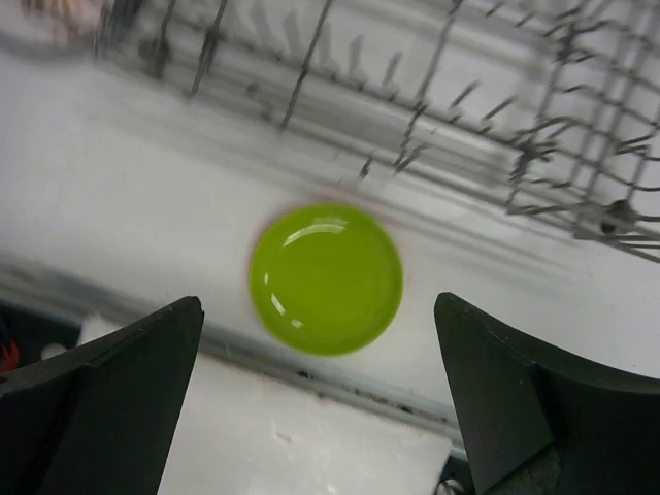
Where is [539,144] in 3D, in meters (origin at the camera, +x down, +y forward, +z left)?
(-0.105, 0.402, -0.207)

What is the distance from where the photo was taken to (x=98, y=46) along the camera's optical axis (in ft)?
1.291

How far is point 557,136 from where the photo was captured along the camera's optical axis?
402 mm

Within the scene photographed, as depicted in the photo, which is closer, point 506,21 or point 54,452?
point 54,452

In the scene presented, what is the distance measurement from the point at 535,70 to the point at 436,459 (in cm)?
40.9

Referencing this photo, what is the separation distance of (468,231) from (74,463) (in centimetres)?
39.1

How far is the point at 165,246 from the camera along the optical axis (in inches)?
16.63

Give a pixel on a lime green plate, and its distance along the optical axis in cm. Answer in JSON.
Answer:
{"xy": [327, 279], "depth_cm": 41.9}

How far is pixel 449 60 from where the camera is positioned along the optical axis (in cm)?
40.0

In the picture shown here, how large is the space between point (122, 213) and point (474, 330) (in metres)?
0.409

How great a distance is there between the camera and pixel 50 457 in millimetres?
71

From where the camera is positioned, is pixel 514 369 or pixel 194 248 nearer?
pixel 514 369

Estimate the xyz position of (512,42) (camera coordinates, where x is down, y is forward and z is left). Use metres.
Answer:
(-0.204, 0.396, -0.176)

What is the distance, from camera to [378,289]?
41.7 centimetres

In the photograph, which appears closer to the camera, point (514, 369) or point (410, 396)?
point (514, 369)

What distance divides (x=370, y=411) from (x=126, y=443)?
1.203ft

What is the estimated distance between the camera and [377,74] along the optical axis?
40.2cm

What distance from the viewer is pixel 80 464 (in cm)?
7.9
